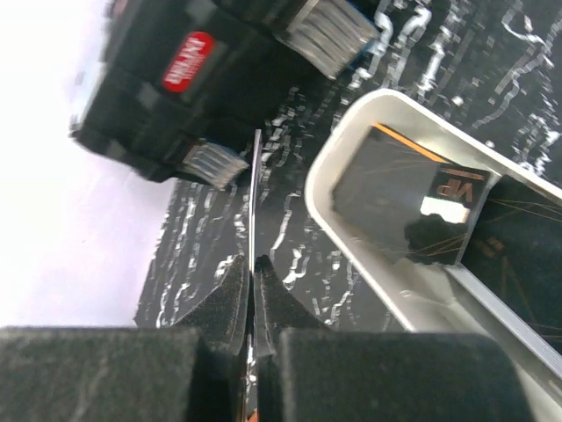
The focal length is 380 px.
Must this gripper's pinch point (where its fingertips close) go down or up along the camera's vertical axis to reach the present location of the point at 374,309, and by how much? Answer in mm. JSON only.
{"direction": "down", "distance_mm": 62}

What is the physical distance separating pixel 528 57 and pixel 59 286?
71.1 cm

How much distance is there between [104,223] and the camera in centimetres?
66.0

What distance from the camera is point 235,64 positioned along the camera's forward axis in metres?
0.400

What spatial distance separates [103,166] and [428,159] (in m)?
0.562

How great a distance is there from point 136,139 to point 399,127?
33.1cm

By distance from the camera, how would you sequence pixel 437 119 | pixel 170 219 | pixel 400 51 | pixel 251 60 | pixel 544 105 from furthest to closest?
pixel 170 219 > pixel 251 60 > pixel 400 51 > pixel 544 105 > pixel 437 119

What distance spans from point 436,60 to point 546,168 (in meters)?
0.135

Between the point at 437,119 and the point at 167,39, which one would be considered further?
the point at 167,39

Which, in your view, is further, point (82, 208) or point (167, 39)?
point (82, 208)

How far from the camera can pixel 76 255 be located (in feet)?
2.115

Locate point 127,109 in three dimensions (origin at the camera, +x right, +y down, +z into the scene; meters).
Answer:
(-0.181, -0.119, 0.437)

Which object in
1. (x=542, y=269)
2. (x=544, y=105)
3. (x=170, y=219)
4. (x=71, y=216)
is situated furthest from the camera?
(x=170, y=219)

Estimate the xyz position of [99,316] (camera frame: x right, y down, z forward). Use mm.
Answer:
(-344, 199, 696)

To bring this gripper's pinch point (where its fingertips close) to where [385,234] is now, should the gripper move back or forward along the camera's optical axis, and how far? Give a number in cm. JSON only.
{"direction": "forward", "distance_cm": 9.8}

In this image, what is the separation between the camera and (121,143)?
0.472 metres

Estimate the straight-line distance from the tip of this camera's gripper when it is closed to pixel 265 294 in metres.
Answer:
0.048

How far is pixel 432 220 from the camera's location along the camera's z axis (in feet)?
0.733

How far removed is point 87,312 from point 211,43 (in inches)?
21.55

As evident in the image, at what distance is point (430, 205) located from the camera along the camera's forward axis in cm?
22.7

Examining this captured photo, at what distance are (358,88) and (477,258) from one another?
0.774 ft

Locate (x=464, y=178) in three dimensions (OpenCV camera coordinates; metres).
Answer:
(0.101, -0.018, 0.216)

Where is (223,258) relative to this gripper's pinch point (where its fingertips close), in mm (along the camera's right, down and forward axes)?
(-68, 44, 372)

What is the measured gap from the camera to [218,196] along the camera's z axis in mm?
571

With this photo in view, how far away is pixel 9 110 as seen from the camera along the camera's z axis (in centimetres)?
53.6

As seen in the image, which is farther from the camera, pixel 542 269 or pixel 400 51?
pixel 400 51

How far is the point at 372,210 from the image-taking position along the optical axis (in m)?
0.257
